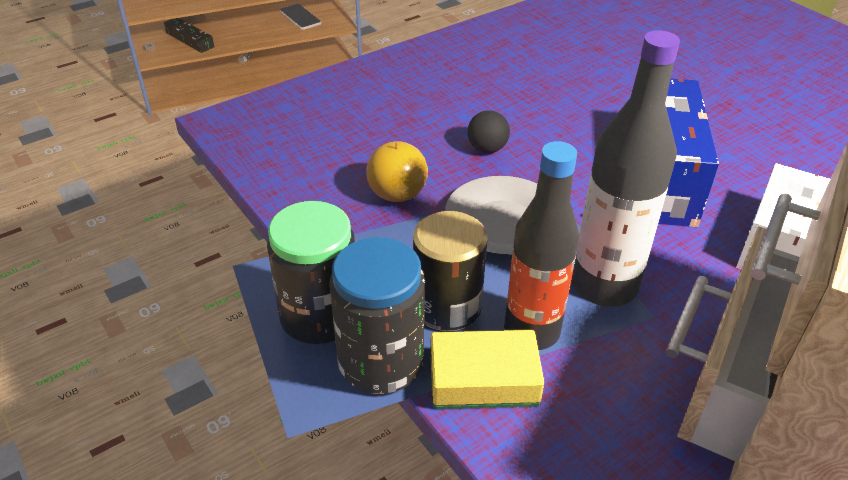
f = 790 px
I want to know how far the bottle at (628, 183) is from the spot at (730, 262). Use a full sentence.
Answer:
Going straight from the bottle at (628, 183) to the spot at (730, 262) covers 24.5cm.
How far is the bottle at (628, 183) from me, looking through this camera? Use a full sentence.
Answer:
The z-distance from the camera to the bottle at (628, 183) is 74.4cm.
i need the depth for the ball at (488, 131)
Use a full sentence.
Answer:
Measured from the camera, the ball at (488, 131) is 102.1cm away.
